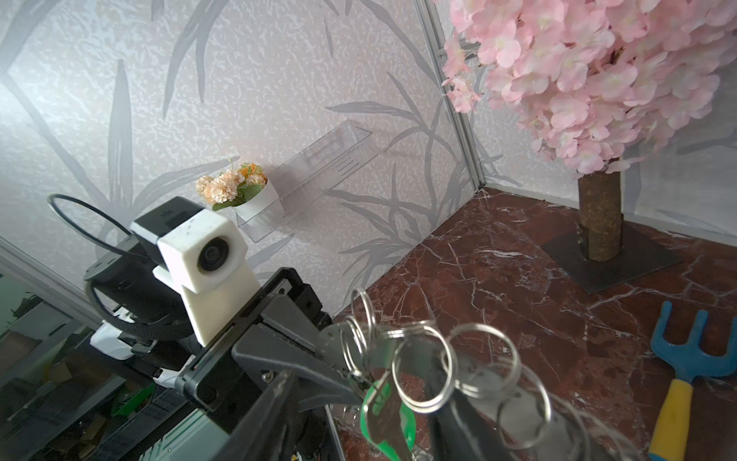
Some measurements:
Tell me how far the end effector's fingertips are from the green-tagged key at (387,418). 19 mm
